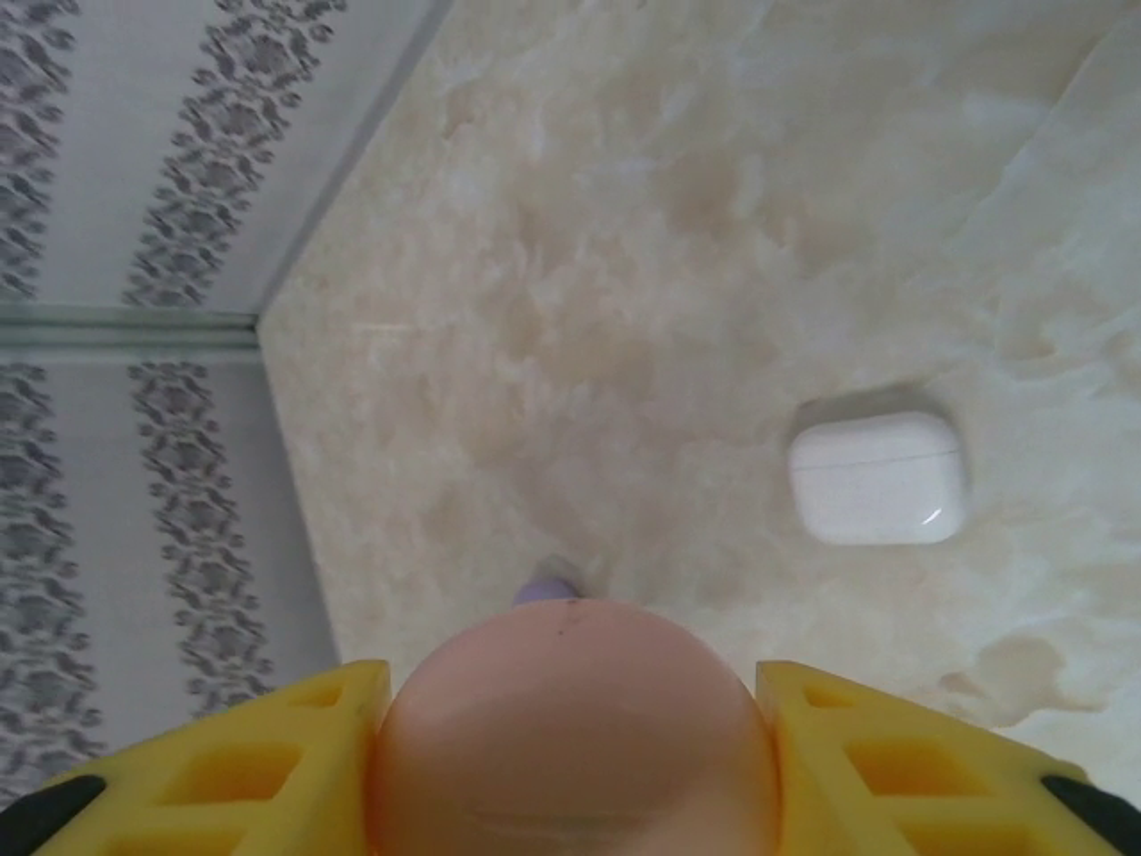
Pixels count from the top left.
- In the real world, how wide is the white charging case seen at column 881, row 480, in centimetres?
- Looks like 5.7 cm.
